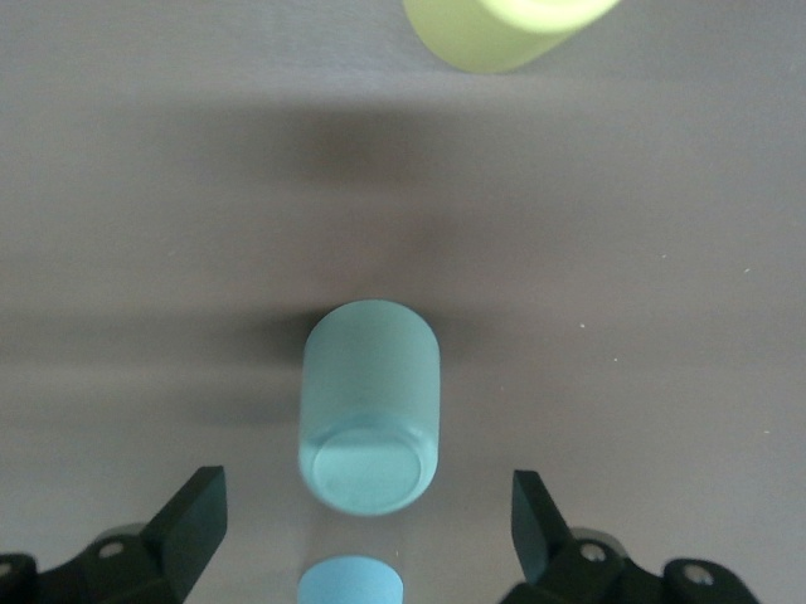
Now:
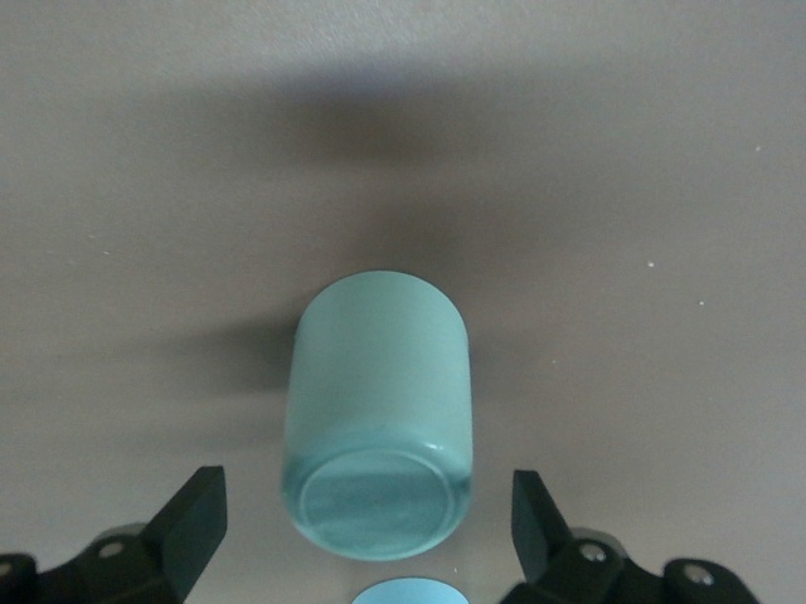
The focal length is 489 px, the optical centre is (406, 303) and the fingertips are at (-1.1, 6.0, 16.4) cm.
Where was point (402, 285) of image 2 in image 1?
[400, 311]
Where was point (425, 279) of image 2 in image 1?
[415, 308]
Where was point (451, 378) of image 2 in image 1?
[428, 386]
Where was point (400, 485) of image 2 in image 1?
[386, 457]
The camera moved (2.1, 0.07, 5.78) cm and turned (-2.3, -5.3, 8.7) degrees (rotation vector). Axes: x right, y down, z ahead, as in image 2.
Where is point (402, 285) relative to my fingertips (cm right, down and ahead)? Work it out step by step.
Match in image 1: (400, 311)
Lens distortion: small
Corrected for the turn = (400, 311) rotated by (2.3, 5.3, -8.7) degrees = (445, 289)
Parallax in x = 445 - 402 = 43 px
Pixels from centre = 445 - 406 = 39 px
Depth = (focal length × move right - pixels from centre × move ahead) / parallax = (489 × 2.1 - 39 × 5.78) / 43 = (1026.9 - 225.42) / 43 = 801.48 / 43 = 18.6 cm
Right of the camera = (x - centre x) × depth / focal length = (402 - 406) × 18.6 / 489 = -0.2 cm
Down from the camera = (y - centre y) × depth / focal length = (285 - 303) × 18.6 / 489 = -0.7 cm
Offset = (right, down, depth) - fingertips = (-0.2, -0.7, 18.6) - (-1.1, 6.0, 16.4) = (0.9, -6.7, 2.2) cm
If I closed now, would that point be between the fingertips? no
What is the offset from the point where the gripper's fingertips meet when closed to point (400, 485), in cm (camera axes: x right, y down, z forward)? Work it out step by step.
Match in image 1: (386, 457)
Lens distortion: small
Corrected for the turn = (386, 457) rotated by (2.3, 5.3, -8.7) degrees = (453, 434)
Parallax in x = 453 - 400 = 53 px
Pixels from centre = 453 - 406 = 47 px
Depth = (focal length × move right - pixels from centre × move ahead) / parallax = (489 × 2.1 - 47 × 5.78) / 53 = (1026.9 - 271.66) / 53 = 755.24 / 53 = 14.2 cm
Right of the camera = (x - centre x) × depth / focal length = (400 - 406) × 14.2 / 489 = -0.2 cm
Down from the camera = (y - centre y) × depth / focal length = (485 - 303) × 14.2 / 489 = 5.3 cm
Offset = (right, down, depth) - fingertips = (-0.2, 5.3, 14.2) - (-1.1, 6.0, 16.4) = (0.9, -0.7, -2.2) cm
If I closed now, would that point be between the fingertips? yes
